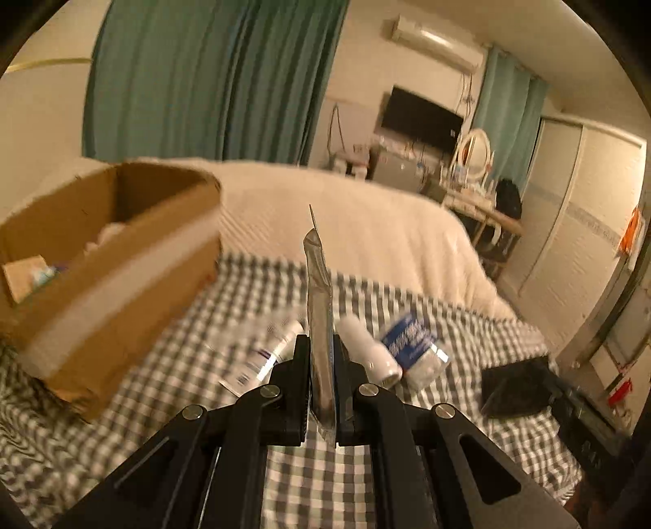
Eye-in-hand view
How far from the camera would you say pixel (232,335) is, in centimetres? 26.5
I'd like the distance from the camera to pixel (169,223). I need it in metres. 0.191
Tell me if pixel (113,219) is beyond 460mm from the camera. No
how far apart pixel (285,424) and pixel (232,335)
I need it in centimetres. 21.7
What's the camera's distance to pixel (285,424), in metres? 0.065
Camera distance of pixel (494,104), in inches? 58.4
